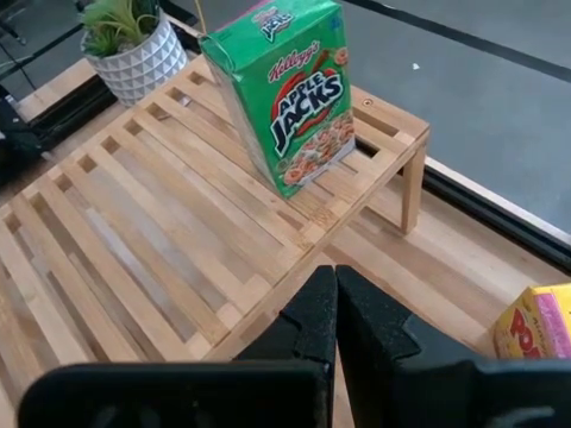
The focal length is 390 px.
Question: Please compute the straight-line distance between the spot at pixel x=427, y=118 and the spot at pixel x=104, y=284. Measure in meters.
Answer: 1.586 m or so.

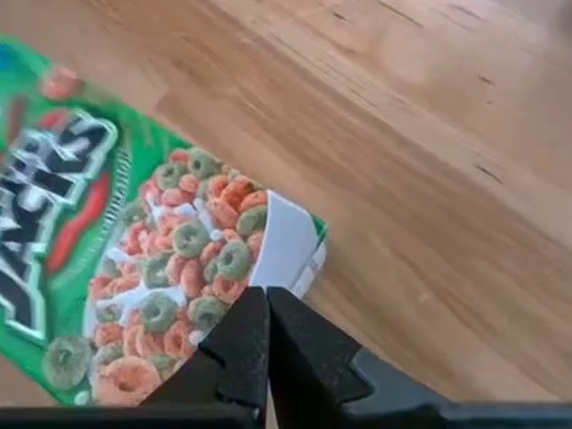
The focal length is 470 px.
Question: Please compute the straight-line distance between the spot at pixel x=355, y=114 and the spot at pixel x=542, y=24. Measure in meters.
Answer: 0.068 m or so.

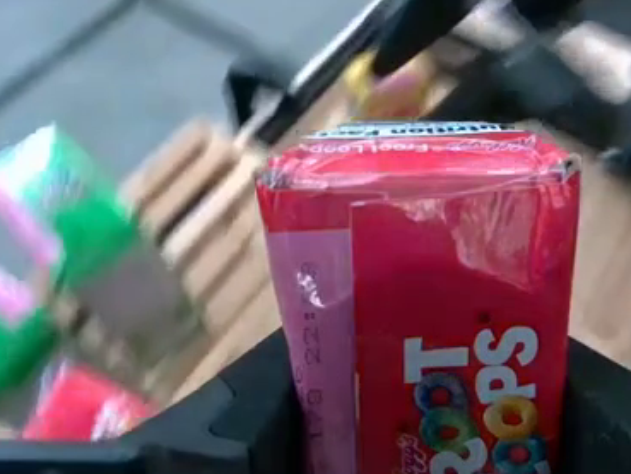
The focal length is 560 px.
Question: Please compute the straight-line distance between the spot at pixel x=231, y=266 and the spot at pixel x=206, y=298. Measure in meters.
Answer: 0.026 m or so.

